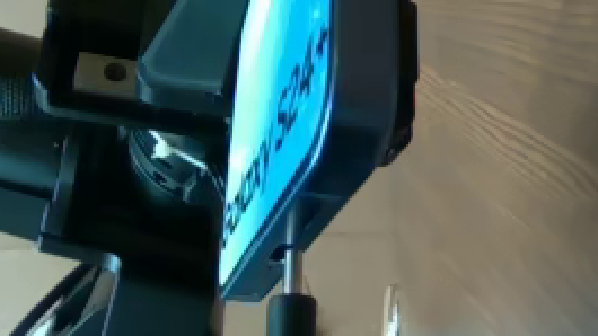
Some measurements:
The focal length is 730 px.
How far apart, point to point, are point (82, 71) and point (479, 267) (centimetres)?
about 43.0 centimetres
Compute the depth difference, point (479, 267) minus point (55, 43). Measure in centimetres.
about 36.9 centimetres
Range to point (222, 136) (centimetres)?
about 19.7 centimetres
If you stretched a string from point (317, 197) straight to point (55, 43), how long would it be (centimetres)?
about 12.8 centimetres
